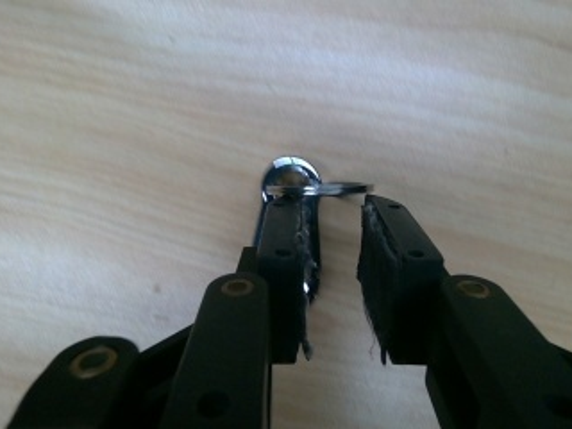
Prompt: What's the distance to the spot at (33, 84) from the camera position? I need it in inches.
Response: around 5 in

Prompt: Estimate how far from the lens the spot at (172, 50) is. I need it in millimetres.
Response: around 121 mm

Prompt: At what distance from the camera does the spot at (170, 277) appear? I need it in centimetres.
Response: around 12 cm

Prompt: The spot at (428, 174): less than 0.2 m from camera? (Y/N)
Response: Y

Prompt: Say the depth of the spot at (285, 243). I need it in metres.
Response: around 0.08 m

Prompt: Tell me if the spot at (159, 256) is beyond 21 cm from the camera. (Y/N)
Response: N

